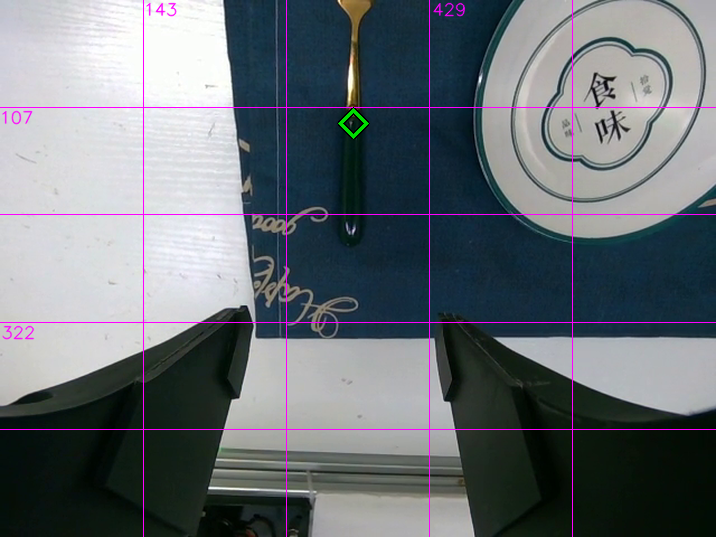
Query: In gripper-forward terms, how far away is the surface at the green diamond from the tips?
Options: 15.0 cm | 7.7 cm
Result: 15.0 cm
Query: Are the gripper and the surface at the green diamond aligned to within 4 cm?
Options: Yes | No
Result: Yes
